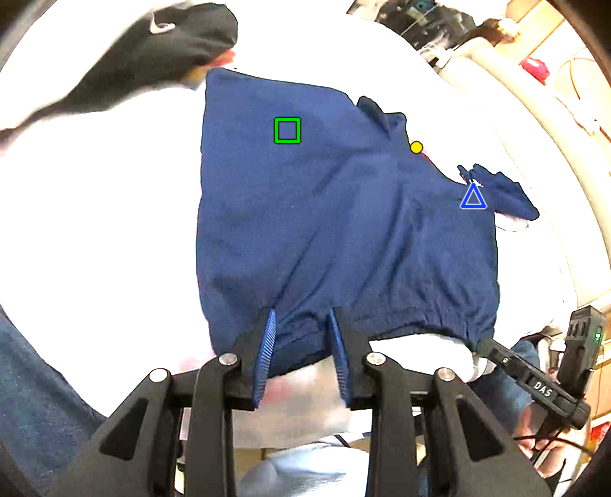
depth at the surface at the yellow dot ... 30 cm.
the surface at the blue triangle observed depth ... 26 cm.
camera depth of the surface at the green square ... 17 cm.
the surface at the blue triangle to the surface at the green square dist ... 27 cm.
